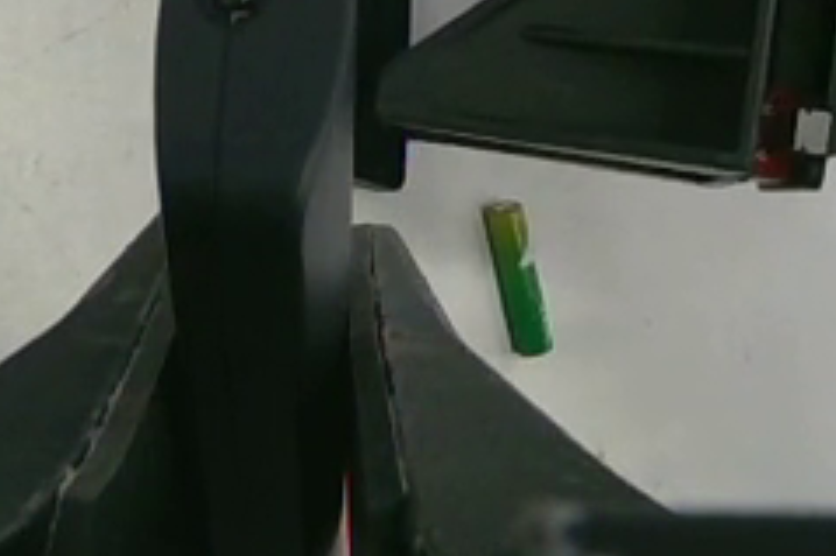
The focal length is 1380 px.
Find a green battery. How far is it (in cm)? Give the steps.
Pixel: (508, 222)
Endpoints: (501, 205), (533, 355)
Apparent size = sqrt((533 - 501)^2 + (355 - 205)^2) = 153 px
Actual size ≈ 4.4 cm
Depth = focal length * actual size / apparent size = 1380 * 4.4 / 153 = 39.7 cm
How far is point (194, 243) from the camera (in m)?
0.090
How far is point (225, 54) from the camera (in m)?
0.091
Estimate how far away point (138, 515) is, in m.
0.087
